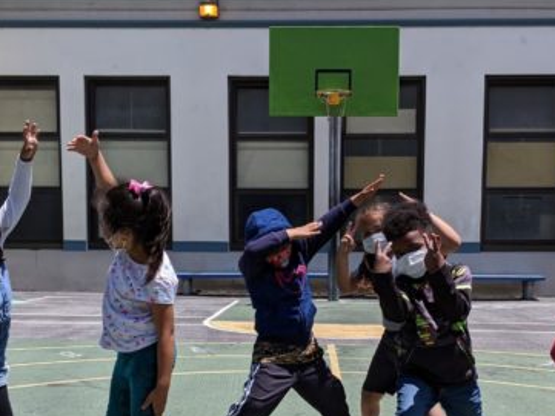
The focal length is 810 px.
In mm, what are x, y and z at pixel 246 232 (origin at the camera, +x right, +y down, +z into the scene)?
(-172, 137, 4501)

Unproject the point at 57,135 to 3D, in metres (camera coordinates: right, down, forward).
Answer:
(-4.38, -1.44, 16.05)

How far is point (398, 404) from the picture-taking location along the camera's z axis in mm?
3844

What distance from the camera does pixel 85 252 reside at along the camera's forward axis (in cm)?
1582

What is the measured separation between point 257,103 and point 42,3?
4.58 meters

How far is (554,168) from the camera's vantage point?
16320mm

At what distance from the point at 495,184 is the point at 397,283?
41.9ft

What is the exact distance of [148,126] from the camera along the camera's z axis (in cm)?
1616

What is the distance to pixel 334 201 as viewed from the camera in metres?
14.3

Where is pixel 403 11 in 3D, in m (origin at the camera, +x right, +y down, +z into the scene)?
(2.39, -3.73, 15.84)

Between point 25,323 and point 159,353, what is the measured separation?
26.5 ft

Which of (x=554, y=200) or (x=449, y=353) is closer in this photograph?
(x=449, y=353)

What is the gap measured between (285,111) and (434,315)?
10.9 meters

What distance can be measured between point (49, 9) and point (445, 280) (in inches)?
538

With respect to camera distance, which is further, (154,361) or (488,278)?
(488,278)

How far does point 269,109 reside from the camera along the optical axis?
48.7ft

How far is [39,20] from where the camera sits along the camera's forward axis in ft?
51.7

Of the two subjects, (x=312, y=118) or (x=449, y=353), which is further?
(x=312, y=118)

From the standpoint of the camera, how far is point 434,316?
12.8 ft

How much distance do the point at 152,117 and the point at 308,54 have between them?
342 cm

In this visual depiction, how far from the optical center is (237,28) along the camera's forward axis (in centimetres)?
1584
